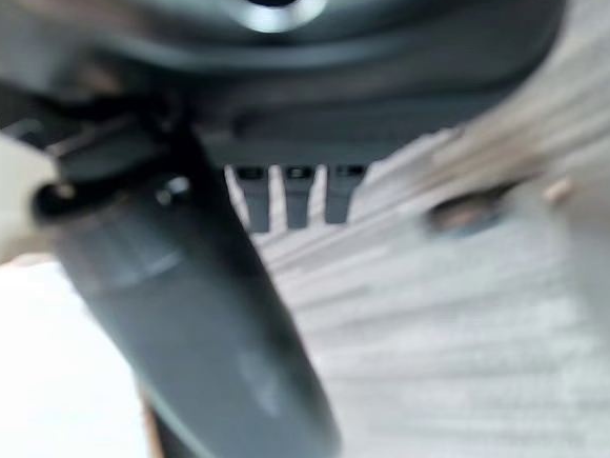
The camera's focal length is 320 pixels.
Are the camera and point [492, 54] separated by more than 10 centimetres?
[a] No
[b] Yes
a
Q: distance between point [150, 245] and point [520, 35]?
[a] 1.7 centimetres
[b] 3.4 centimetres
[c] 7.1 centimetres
c
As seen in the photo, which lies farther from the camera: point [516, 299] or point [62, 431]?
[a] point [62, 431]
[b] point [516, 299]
a
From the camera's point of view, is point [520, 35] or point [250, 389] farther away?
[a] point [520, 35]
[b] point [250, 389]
b
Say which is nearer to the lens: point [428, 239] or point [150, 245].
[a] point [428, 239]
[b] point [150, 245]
b
